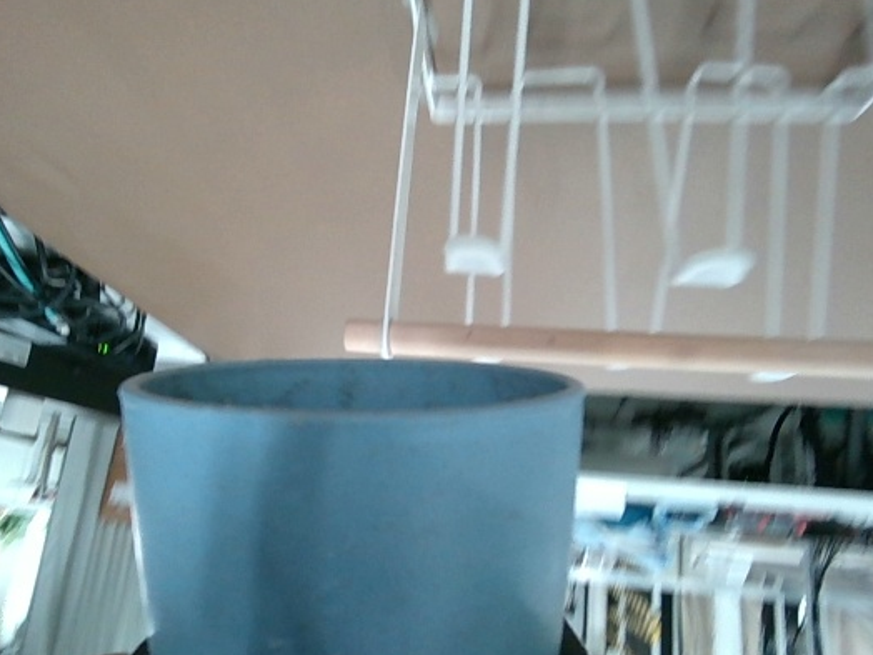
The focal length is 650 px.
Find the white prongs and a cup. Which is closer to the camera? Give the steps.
White prongs: pixel (715, 265), depth ≈ 20.9 cm
Cup: pixel (352, 565), depth ≈ 8.0 cm
Depths: 8.0 < 20.9
Answer: cup
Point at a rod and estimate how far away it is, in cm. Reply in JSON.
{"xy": [657, 347], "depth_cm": 24.5}
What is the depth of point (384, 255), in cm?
58.0
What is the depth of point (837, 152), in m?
0.382
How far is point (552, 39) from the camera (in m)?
0.322
